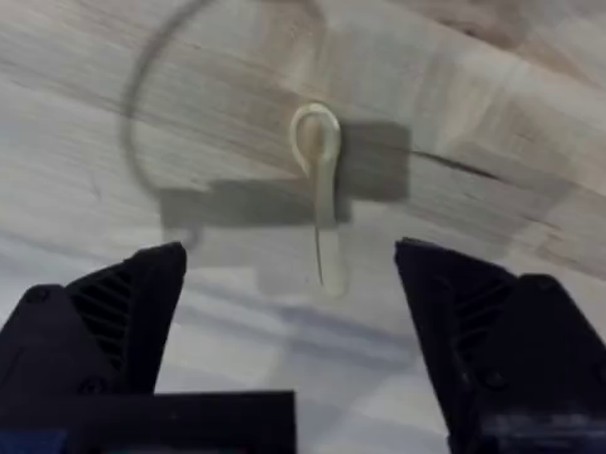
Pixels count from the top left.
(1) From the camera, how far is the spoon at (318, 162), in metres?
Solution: Close to 0.236 m.
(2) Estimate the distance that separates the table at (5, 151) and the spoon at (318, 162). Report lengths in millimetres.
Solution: Close to 159 mm.
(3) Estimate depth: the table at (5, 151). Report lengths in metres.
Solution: Close to 0.229 m.
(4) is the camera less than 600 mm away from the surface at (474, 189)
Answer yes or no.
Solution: Yes.
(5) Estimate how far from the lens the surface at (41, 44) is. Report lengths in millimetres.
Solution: Its depth is about 208 mm.
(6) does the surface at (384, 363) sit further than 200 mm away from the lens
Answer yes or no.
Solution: Yes.
